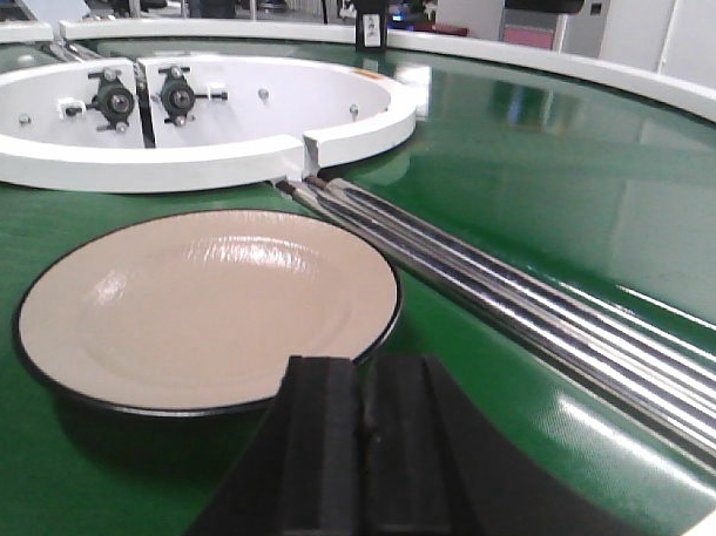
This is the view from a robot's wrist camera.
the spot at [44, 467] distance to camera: 28.5 centimeters
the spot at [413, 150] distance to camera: 74.6 centimeters
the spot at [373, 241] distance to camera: 52.6 centimeters
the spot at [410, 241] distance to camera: 52.4 centimeters
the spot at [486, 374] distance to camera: 36.3 centimeters
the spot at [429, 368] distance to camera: 11.0 centimeters
